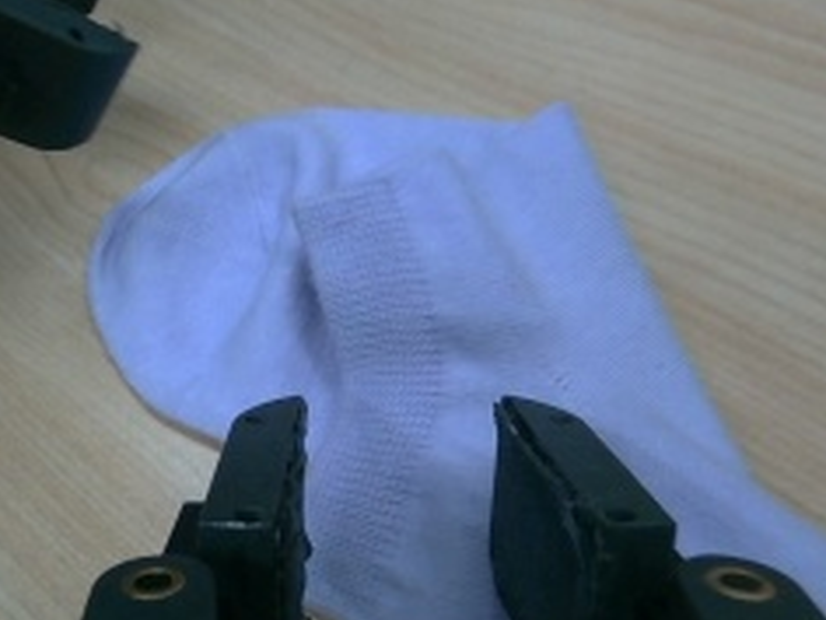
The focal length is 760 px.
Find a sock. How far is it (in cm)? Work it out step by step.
Position in the image: (435, 250)
Edge pixels: (312, 533), (643, 274)
Size in pixels = √((643 − 312)² + (533 − 274)²) = 420 px
Actual size ≈ 7.2 cm
Depth = focal length × actual size / size in pixels = 760 × 7.2 / 420 = 13.0 cm
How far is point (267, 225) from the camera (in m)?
0.146
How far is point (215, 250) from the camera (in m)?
0.146
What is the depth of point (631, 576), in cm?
7.1
